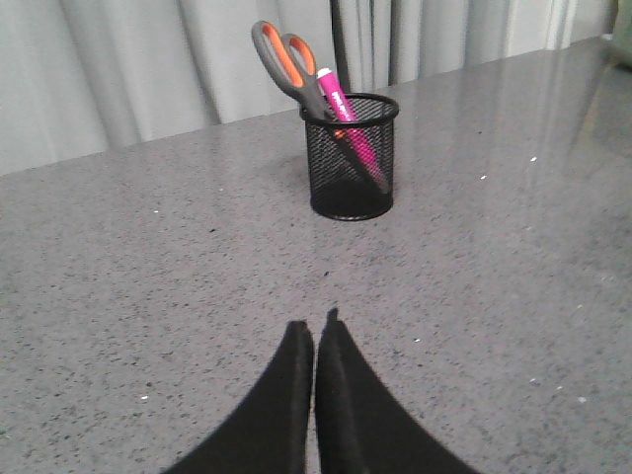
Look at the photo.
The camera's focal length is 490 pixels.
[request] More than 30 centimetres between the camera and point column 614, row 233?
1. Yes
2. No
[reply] 1
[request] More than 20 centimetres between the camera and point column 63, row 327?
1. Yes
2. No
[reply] 1
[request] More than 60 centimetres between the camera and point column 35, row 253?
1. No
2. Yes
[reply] 1
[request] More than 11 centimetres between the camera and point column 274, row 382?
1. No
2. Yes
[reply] 1
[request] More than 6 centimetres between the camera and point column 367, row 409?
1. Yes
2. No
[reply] 1
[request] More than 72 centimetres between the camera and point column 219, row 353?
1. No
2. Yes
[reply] 1
